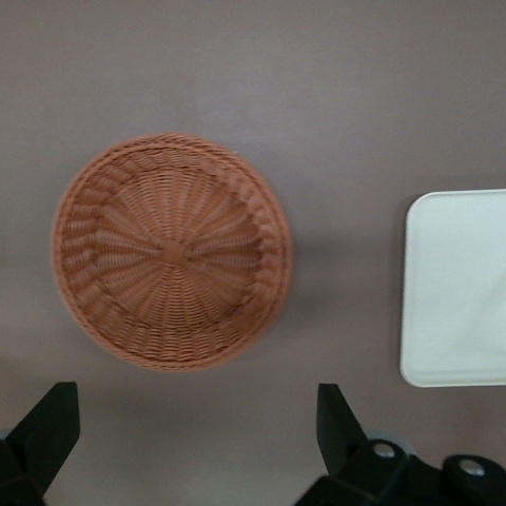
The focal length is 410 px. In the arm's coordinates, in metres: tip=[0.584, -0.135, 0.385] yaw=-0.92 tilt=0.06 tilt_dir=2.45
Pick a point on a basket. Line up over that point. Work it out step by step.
Basket: at (171, 251)
Going straight down, the gripper lands at: (238, 247)
Offset right in the picture ≈ -0.087 m
Offset up in the picture ≈ -0.005 m
Picture right, in the arm's axes = (cos(yaw), sin(yaw)) = (cos(-0.92), sin(-0.92)) = (0.606, -0.796)
Picture up, in the arm's axes = (-sin(yaw), cos(yaw)) = (0.796, 0.606)
Move = offset right × picture right + offset up × picture up = -0.087 × (0.606, -0.796) + (-0.005) × (0.796, 0.606) = (-0.057, 0.066) m
Target = tip + move = (0.584, -0.135) + (-0.057, 0.066) = (0.527, -0.069) m
Distance to move = √((-0.057)² + 0.066²) = 0.087 m
Lined up to begin with (within 0.02 m)? 0.087 ≥ 0.02, so no
